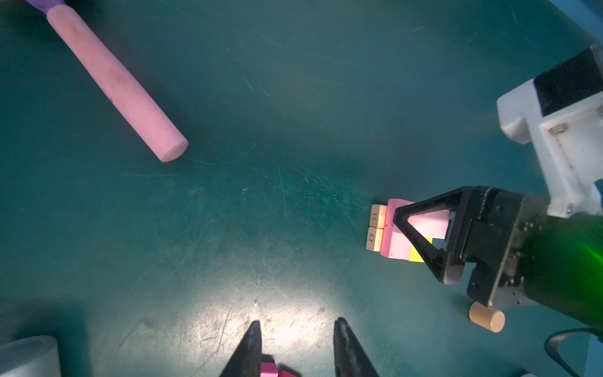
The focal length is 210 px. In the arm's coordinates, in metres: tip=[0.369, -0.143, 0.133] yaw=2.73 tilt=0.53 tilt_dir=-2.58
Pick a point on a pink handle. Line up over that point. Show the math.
Pink handle: at (114, 82)
Spot straight below the gripper: (256, 254)
Gap right in the picture ≈ -0.101 m
Gap up in the picture ≈ 0.128 m
Picture right, in the arm's axes = (cos(yaw), sin(yaw)) = (cos(2.73), sin(2.73)) = (-0.916, 0.400)
Picture up, in the arm's axes = (-sin(yaw), cos(yaw)) = (-0.400, -0.916)
Move = gap right * picture right + gap up * picture up = -0.101 * (-0.916, 0.400) + 0.128 * (-0.400, -0.916) = (0.041, -0.158) m
Goal = tip + move = (0.369, -0.143) + (0.041, -0.158) = (0.410, -0.301) m
Distance to move = sqrt(0.041^2 + (-0.158)^2) = 0.163 m
Lined up already (within 0.02 m)? 0.163 >= 0.02, so no
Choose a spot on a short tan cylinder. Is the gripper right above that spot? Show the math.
Short tan cylinder: at (486, 316)
Spot straight below the gripper: (256, 254)
Gap right in the picture ≈ 0.311 m
Gap up in the picture ≈ -0.102 m
Picture right, in the arm's axes = (cos(yaw), sin(yaw)) = (cos(2.73), sin(2.73)) = (-0.916, 0.400)
Picture up, in the arm's axes = (-sin(yaw), cos(yaw)) = (-0.400, -0.916)
Move = gap right * picture right + gap up * picture up = 0.311 * (-0.916, 0.400) + (-0.102) * (-0.400, -0.916) = (-0.244, 0.218) m
Goal = tip + move = (0.369, -0.143) + (-0.244, 0.218) = (0.125, 0.075) m
Distance to move = sqrt((-0.244)^2 + 0.218^2) = 0.327 m
Lined up (within 0.02 m)? 0.327 >= 0.02, so no
